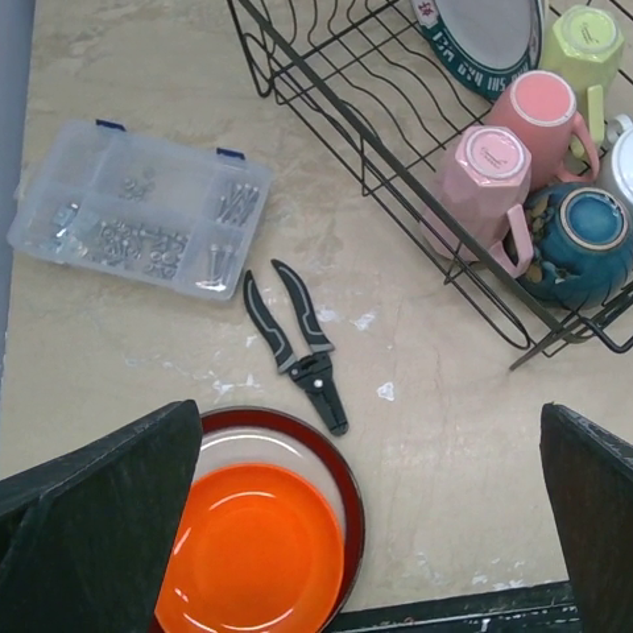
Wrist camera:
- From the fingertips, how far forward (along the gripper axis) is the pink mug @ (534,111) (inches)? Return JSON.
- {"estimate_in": 14.4}
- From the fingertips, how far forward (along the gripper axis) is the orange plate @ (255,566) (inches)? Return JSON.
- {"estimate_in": 3.0}
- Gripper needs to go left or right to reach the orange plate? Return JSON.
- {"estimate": "left"}
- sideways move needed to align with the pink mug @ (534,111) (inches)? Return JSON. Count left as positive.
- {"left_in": -4.8}
